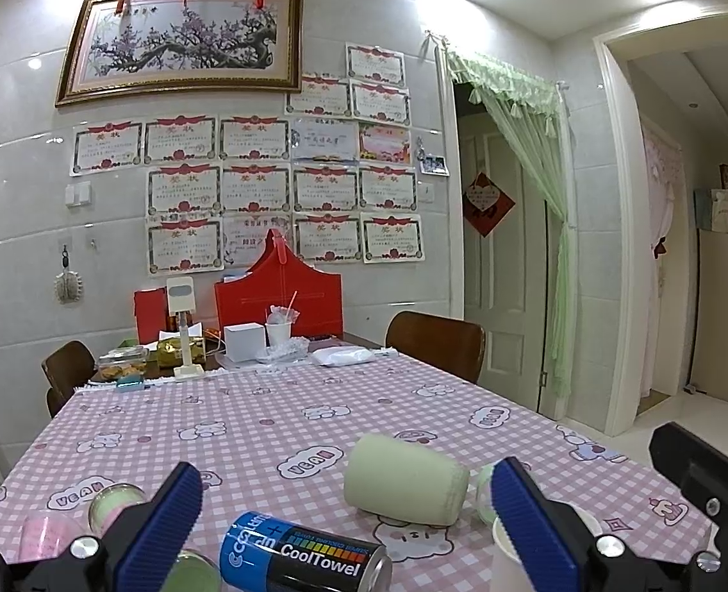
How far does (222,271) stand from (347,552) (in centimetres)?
127.7

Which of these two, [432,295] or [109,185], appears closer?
[109,185]

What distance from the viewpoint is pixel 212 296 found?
1350 mm

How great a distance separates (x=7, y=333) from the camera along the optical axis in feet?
3.321

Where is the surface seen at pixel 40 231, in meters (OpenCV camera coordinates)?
(-1.144, -0.289, 1.060)

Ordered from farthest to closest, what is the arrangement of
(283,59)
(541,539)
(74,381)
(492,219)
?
(492,219)
(283,59)
(74,381)
(541,539)

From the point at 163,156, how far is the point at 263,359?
0.872 metres

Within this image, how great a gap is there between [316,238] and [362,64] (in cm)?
82.7

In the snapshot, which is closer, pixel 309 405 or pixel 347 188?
pixel 309 405

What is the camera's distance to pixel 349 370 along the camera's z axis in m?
0.873

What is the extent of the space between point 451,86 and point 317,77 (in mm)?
666

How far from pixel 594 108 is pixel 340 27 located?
1.506 metres

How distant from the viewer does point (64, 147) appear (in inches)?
42.25

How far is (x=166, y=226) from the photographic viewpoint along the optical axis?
126.7 centimetres

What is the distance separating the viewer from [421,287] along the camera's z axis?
5.592 ft

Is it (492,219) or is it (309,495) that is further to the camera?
(492,219)

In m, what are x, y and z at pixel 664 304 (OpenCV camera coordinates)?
(2.380, -0.041, 2.473)

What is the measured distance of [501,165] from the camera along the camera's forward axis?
2.350 metres

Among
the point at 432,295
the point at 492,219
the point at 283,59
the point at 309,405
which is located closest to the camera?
the point at 309,405

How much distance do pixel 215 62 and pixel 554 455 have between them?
161.4 cm

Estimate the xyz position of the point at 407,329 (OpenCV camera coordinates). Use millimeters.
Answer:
(138, 103, 1235)

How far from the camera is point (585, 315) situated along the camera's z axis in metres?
2.109

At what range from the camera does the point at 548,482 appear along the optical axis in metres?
0.384
